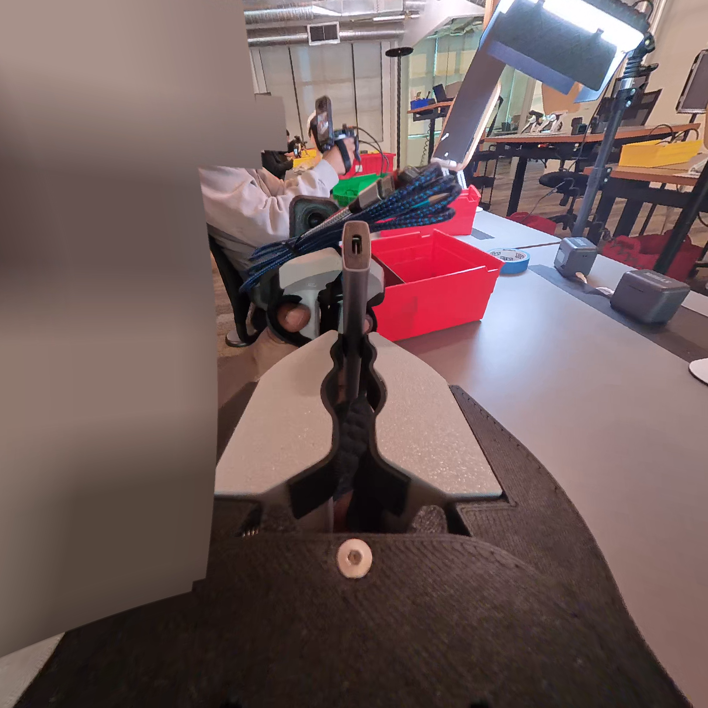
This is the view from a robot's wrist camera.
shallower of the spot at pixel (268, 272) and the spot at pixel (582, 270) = the spot at pixel (268, 272)
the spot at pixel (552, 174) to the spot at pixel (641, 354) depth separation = 222.5 centimetres
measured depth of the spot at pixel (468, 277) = 43.1 centimetres
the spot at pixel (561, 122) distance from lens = 244.4 centimetres
